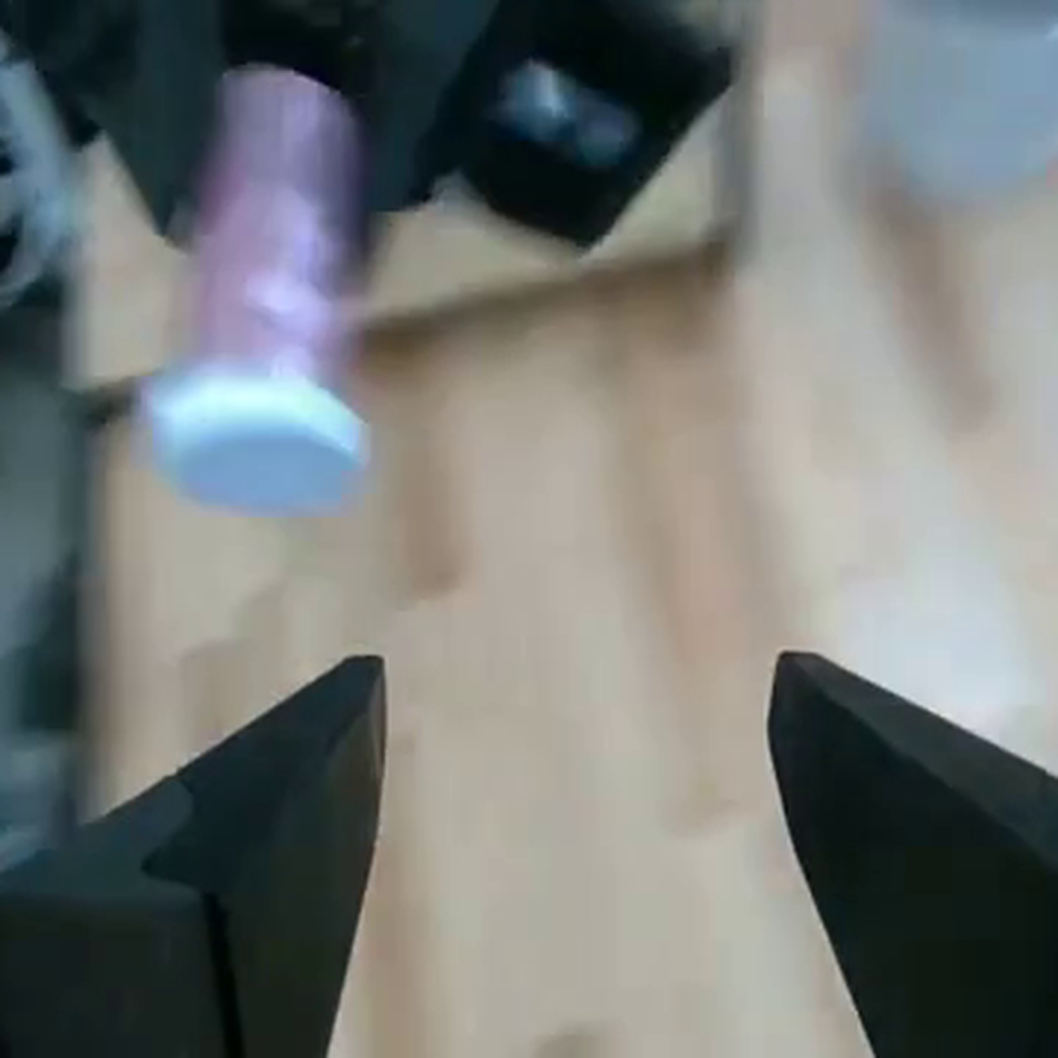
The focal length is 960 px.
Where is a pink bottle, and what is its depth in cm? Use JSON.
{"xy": [265, 280], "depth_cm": 12.9}
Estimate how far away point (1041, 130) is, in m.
0.504
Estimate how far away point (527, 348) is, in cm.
56.4
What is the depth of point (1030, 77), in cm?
46.6
